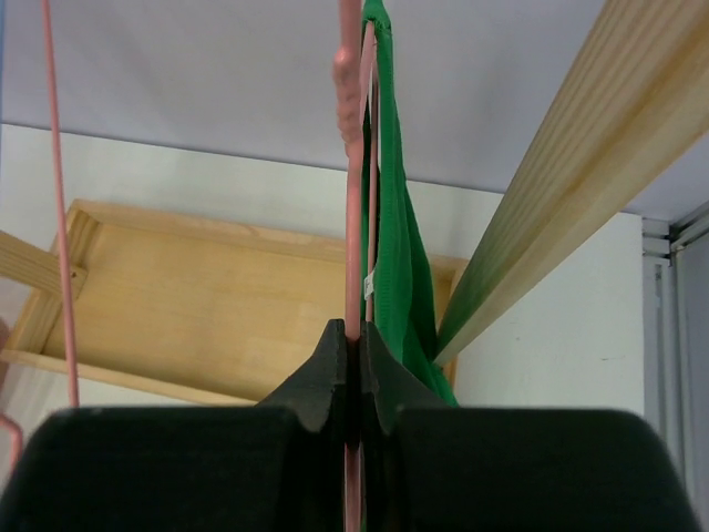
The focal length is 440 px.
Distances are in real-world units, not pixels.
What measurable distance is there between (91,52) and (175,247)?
26.5 centimetres

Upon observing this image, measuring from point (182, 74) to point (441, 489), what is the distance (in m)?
0.61

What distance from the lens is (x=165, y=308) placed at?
60.6 cm

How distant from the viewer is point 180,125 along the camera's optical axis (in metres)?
0.65

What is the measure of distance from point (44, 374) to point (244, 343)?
28.1 centimetres

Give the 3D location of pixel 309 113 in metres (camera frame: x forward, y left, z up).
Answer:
(0.559, 0.064, 0.203)

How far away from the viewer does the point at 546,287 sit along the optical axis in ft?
1.94

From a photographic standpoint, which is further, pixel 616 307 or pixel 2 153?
pixel 2 153

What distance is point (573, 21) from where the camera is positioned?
0.37 m

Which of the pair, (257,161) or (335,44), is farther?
(257,161)

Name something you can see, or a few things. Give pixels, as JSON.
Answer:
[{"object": "pink hanger", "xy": [352, 166]}]

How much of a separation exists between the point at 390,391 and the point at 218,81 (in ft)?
1.79

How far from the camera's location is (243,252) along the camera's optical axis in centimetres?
62.8

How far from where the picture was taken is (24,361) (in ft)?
1.79

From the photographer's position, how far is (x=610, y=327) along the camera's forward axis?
568 mm

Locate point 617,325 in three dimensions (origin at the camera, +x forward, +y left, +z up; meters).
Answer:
(0.569, -0.342, -0.072)

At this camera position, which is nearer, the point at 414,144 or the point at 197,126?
the point at 414,144

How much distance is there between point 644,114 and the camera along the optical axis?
0.09 meters
